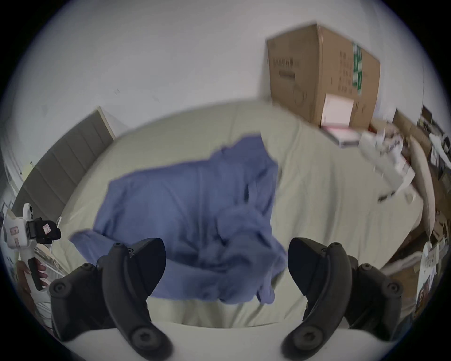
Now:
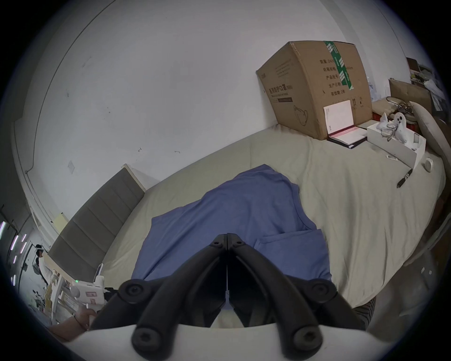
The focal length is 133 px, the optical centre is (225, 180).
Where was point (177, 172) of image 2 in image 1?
[150, 121]
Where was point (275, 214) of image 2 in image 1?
[249, 185]
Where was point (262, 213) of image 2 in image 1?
[235, 180]
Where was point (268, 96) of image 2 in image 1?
[270, 65]
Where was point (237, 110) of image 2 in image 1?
[232, 70]
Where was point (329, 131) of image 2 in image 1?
[323, 120]
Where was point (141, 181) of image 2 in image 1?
[111, 127]
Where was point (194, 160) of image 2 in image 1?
[171, 112]
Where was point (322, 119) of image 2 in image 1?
[320, 106]
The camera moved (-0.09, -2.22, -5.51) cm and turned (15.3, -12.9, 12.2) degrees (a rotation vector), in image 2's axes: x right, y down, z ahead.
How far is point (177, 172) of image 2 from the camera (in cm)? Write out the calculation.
Same point in image 1: (150, 121)
Lens distortion: too large to triangulate
Estimated depth: about 119.5 cm
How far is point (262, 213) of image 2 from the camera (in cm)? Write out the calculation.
Same point in image 1: (235, 180)
Lens distortion: small
Corrected for the turn = (235, 180) rotated by (-15.3, 12.9, -12.2) degrees = (271, 211)
Shift in x = 271 - 262 = 9 px, too small to triangulate
Estimated depth: about 37.1 cm
